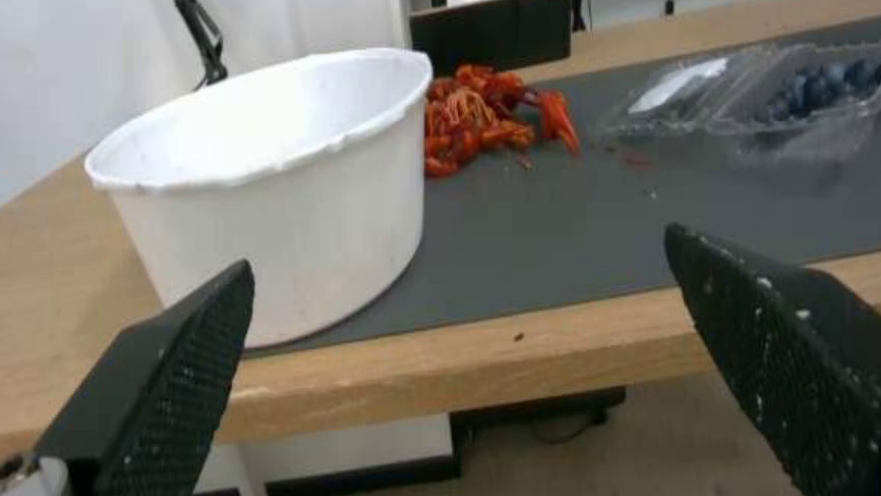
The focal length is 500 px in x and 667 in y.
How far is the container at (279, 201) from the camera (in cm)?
27.4
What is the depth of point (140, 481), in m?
0.073
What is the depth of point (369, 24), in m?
0.817
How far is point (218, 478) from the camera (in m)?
1.137
